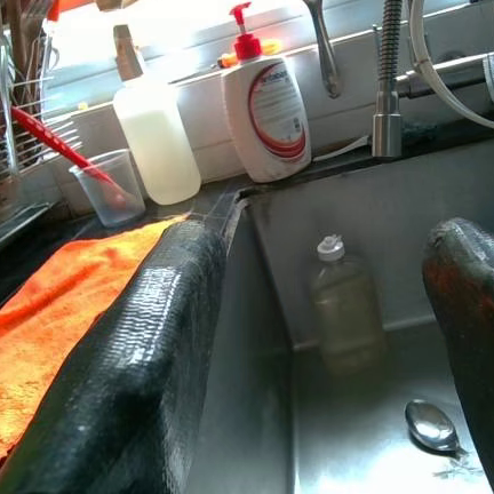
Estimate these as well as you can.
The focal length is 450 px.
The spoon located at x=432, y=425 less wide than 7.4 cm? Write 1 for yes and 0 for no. 1
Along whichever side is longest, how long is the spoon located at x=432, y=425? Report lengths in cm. It measures roughly 6.0 cm.
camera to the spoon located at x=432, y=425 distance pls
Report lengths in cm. It's 43.9 cm away.
